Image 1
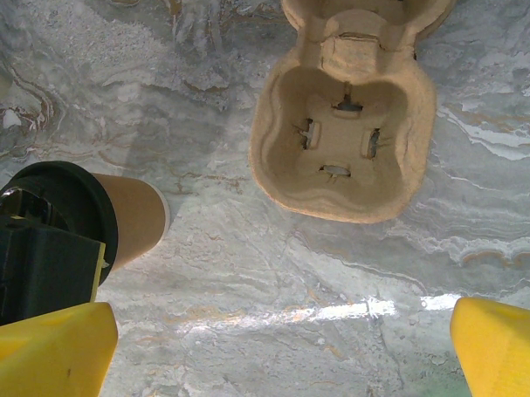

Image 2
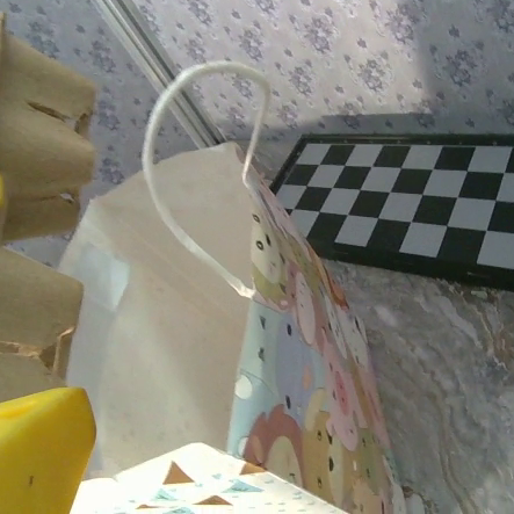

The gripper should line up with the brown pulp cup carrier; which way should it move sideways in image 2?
Left

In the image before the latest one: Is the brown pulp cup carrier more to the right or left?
Right

